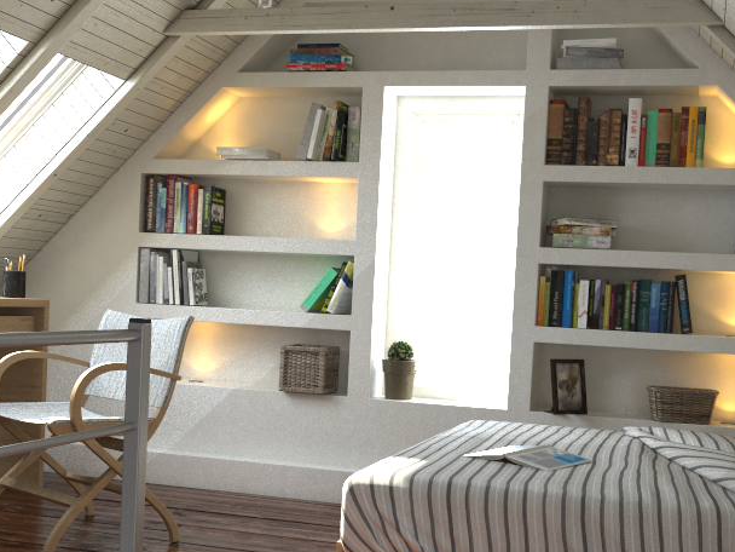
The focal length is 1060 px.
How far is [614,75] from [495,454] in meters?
2.00

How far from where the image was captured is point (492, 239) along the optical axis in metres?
4.76

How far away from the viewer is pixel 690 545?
233 centimetres

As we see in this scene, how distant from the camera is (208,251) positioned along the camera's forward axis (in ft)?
16.3

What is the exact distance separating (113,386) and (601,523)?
2092 mm

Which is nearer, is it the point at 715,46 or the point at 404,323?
the point at 715,46

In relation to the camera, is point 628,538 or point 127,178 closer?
point 628,538

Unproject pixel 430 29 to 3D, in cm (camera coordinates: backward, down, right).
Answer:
(-397, -90, 23)

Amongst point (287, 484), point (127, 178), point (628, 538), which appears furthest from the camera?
point (127, 178)

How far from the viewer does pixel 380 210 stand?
4573 millimetres

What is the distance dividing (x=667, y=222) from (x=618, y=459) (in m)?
1.72

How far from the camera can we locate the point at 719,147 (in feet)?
14.2

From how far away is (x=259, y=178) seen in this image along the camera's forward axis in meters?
4.84

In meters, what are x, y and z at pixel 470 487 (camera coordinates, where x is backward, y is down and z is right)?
(-2.51, 0.51, 0.25)

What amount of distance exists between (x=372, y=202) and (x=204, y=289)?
941 millimetres

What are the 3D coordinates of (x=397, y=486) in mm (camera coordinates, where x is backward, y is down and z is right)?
(-2554, 510, 72)

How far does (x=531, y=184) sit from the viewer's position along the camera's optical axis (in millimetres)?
4348

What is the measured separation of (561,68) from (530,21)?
21.7 inches

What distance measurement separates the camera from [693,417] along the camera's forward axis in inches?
163

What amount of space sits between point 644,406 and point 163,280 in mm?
2194

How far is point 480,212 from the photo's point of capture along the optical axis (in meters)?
4.78

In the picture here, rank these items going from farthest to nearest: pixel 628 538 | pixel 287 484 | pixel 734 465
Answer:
pixel 287 484 > pixel 734 465 > pixel 628 538
